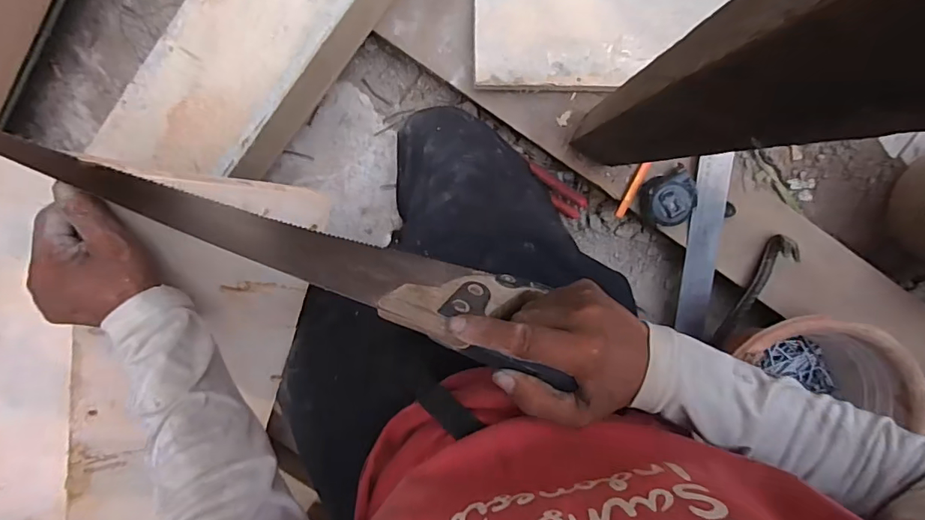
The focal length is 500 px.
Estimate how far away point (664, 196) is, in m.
0.61
